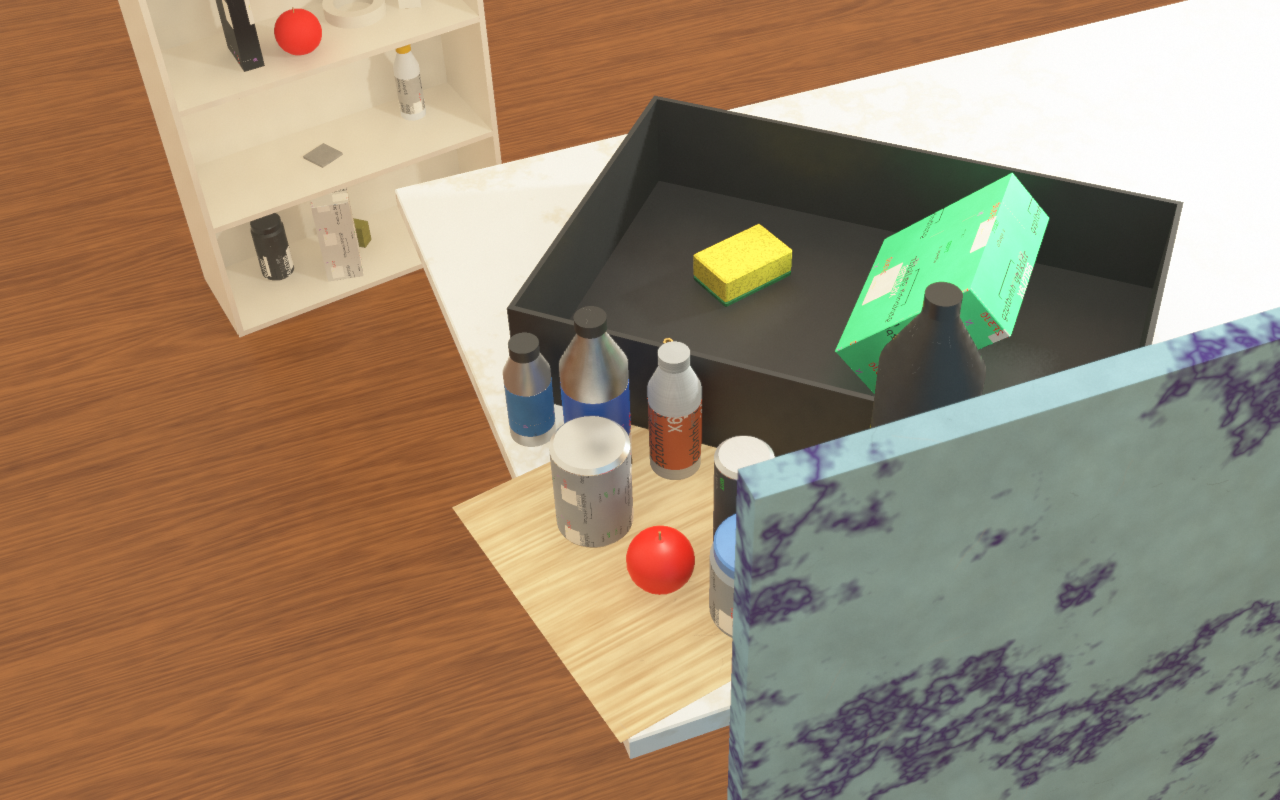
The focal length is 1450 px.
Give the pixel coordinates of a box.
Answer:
[956,252]

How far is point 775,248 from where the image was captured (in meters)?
1.619

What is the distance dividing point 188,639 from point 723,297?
1.211 metres

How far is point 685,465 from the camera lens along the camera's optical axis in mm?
1419

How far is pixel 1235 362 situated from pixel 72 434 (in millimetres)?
2371

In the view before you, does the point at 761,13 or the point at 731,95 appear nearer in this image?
the point at 731,95

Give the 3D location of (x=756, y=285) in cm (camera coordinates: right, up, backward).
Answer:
(13.0, 12.7, -161.5)

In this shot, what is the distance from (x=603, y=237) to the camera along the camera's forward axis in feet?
5.372

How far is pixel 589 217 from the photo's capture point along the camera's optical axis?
1579 millimetres

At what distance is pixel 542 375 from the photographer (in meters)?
1.413

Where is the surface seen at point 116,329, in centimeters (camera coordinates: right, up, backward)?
(-103.7, 14.0, -287.5)

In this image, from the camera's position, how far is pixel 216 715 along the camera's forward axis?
7.334 feet

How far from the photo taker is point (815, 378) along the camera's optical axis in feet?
4.999

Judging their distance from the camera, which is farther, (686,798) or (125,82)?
(125,82)

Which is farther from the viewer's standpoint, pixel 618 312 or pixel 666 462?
pixel 618 312

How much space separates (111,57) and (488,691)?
84.82 inches

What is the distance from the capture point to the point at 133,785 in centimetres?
215.3

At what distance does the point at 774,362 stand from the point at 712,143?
0.314 m
